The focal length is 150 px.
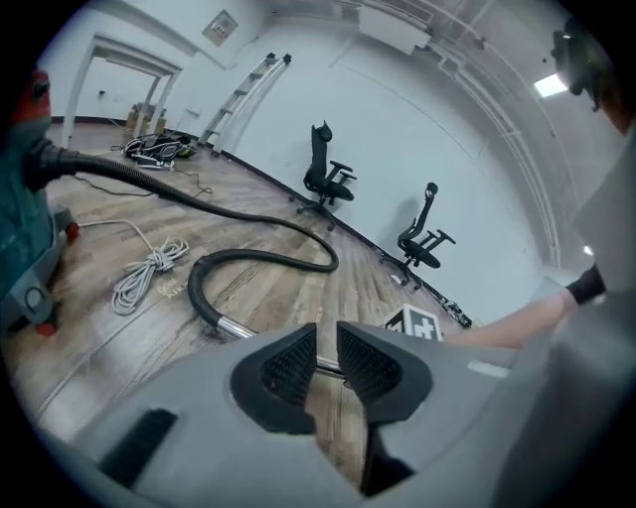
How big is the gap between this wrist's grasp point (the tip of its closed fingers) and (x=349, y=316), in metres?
0.566

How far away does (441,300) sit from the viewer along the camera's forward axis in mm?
2007

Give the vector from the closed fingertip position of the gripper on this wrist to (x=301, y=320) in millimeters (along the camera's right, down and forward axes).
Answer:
(-77, 181, 352)

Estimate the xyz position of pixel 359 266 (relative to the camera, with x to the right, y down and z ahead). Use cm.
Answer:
(30.4, 13.8, 122.2)

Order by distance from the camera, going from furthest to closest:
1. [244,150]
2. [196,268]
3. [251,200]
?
[244,150] > [251,200] > [196,268]

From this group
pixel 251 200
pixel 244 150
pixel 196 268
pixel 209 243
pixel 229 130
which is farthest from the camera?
pixel 244 150

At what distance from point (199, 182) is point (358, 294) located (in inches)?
50.01

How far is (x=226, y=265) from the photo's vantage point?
0.459 metres

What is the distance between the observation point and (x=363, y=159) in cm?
179.0

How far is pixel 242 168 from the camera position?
188.8 cm

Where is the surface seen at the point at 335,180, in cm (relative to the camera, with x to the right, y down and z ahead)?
(17.2, -94.5, 191.1)

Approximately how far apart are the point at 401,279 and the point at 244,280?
1750 mm

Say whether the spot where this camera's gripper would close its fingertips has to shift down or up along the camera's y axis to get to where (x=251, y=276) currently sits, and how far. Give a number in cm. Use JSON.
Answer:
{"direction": "down", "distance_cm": 4.0}

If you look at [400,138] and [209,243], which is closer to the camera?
[209,243]

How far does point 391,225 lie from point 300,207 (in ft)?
4.389

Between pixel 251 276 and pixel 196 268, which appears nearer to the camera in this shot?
pixel 196 268

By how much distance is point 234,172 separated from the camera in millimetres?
1463

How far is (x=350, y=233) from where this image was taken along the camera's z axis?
2142mm

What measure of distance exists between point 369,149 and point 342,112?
0.638 m

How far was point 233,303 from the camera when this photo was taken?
372mm

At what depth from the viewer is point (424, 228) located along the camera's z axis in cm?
198.4

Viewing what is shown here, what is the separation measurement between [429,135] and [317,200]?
189.7 cm

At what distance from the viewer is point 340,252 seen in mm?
1229

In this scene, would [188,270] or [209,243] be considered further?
[209,243]

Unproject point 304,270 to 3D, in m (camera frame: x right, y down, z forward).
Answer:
(-0.087, 0.100, 0.719)

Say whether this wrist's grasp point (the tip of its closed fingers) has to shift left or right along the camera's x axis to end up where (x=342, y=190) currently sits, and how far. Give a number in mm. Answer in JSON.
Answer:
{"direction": "right", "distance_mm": 207}

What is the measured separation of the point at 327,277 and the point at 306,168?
174.1 centimetres
